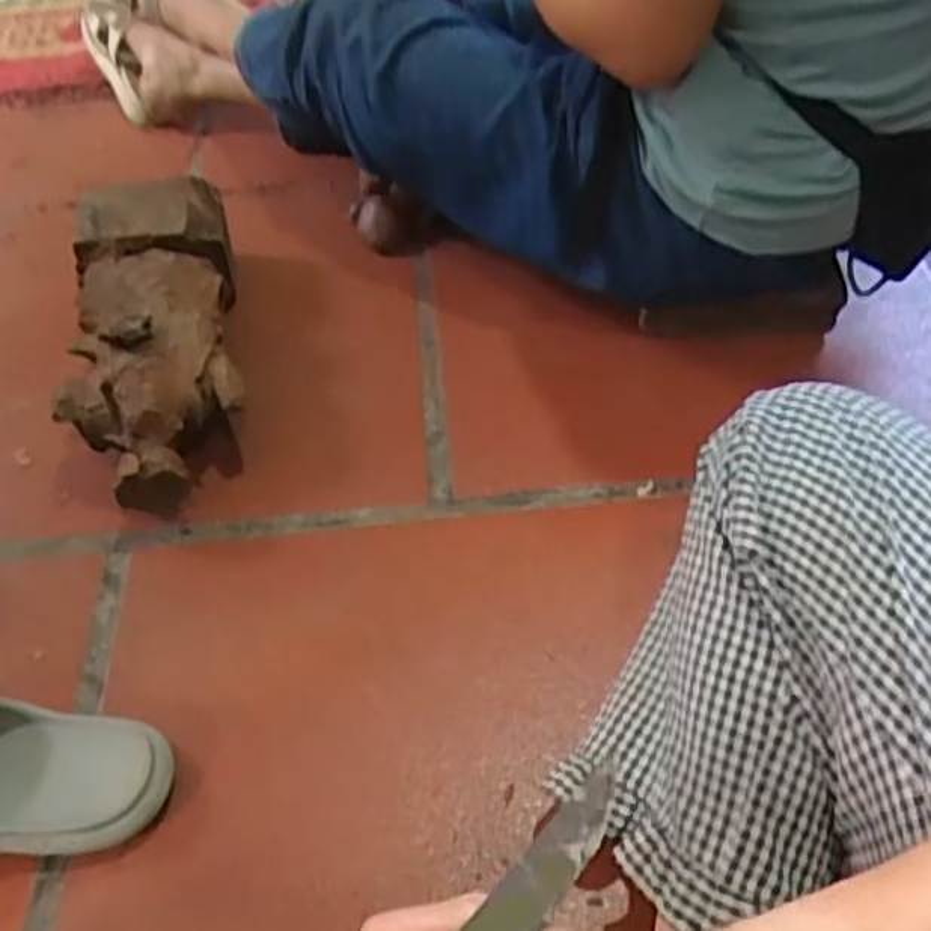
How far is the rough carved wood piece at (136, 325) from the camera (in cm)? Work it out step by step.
Edge pixels: (182, 175), (138, 509)
Real size ≈ 29.9 cm
Apparent size = √((182 - 138)² + (509 - 175)²) = 337 px
Focal length ≈ 940 px
Depth = focal length · real size / apparent size = 940 · 29.9 / 337 = 83.4 cm
